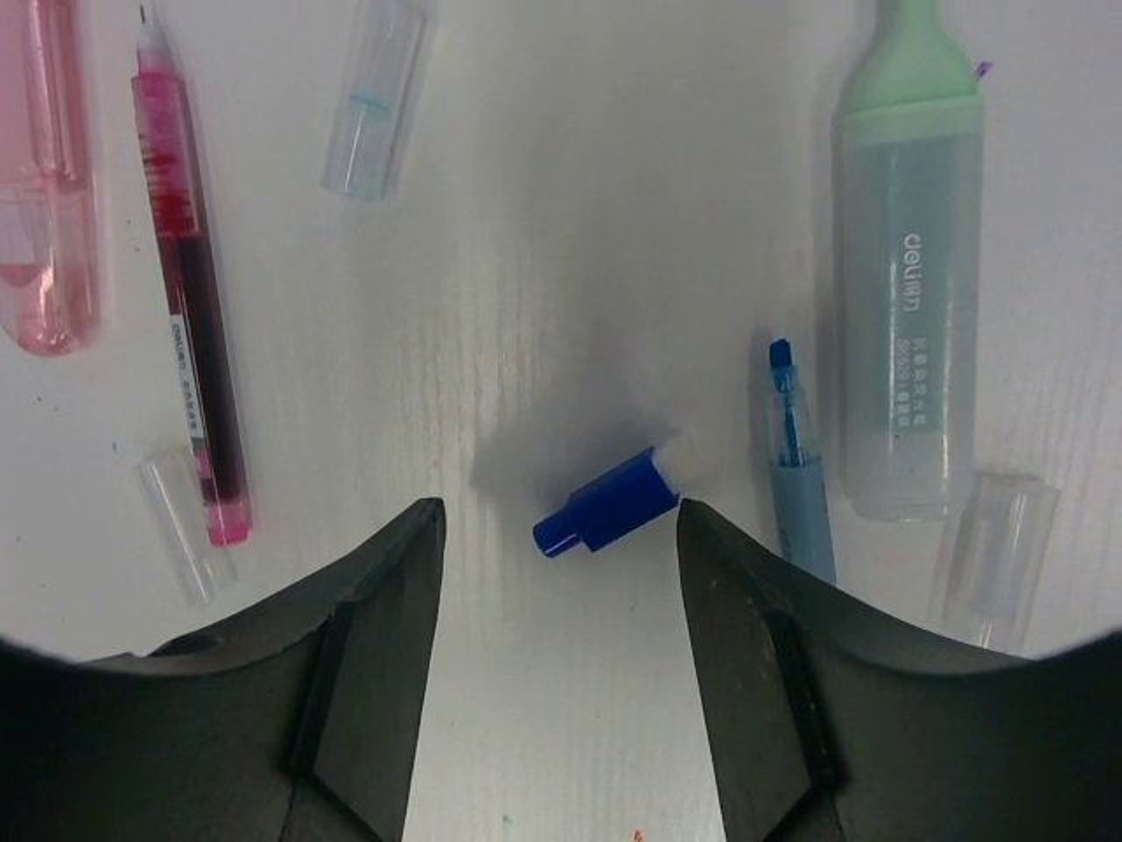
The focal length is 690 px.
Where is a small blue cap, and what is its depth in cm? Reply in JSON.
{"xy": [633, 495], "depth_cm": 15.2}
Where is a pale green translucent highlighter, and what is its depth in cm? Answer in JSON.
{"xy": [914, 109], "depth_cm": 12.0}
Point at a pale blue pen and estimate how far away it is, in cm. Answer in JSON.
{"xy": [796, 463], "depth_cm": 14.3}
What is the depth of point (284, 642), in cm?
7.5
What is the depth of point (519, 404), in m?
0.157
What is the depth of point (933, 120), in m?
0.120
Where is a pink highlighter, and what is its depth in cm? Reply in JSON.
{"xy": [48, 255], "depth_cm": 16.1}
